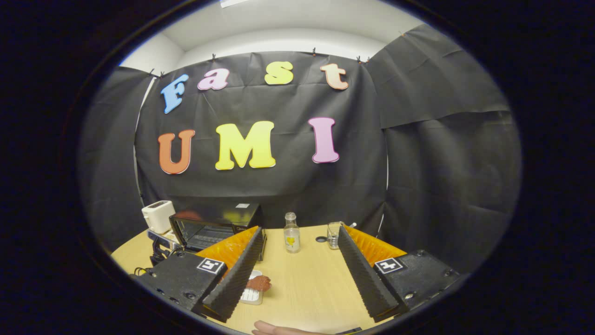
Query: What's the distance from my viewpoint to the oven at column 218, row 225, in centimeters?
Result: 39.9
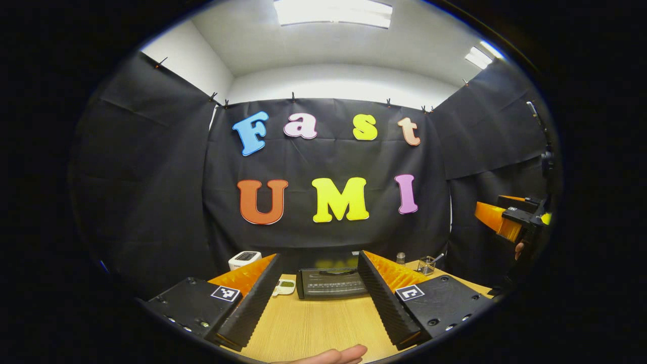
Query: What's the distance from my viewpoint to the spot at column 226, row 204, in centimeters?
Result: 82.9
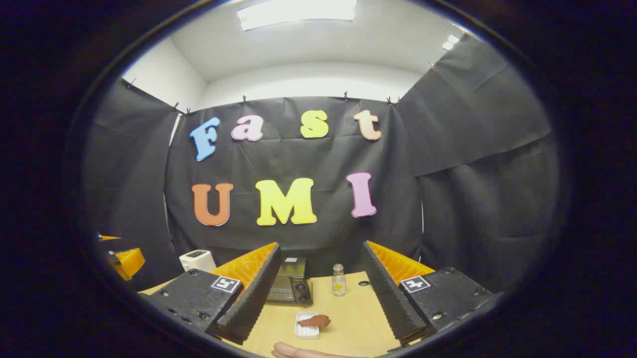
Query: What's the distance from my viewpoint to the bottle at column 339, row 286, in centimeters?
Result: 52.5
